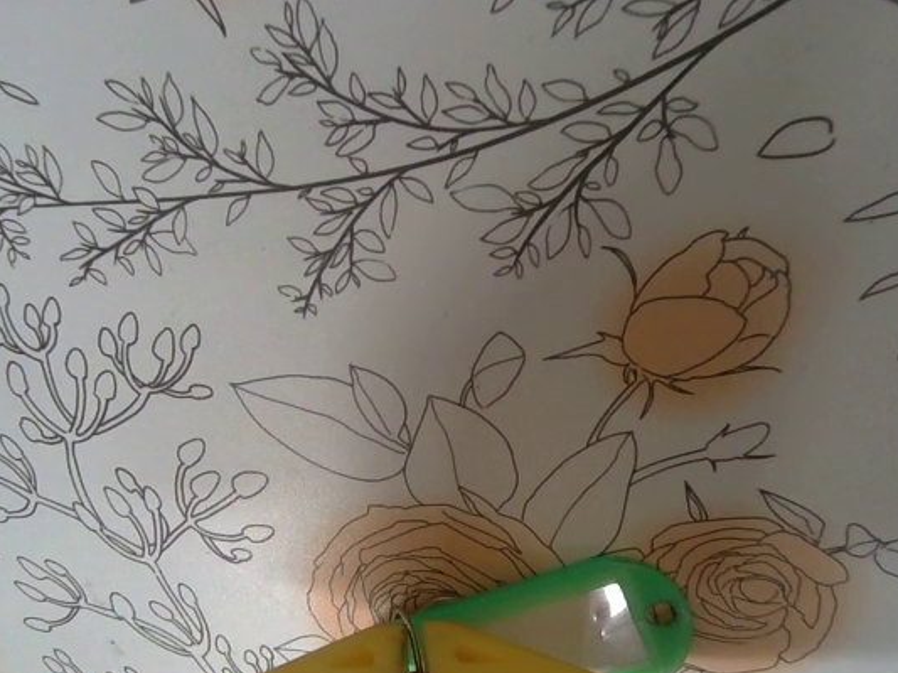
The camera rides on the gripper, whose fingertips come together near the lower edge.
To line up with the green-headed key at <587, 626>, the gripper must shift right.
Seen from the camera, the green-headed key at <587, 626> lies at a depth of 9 cm.
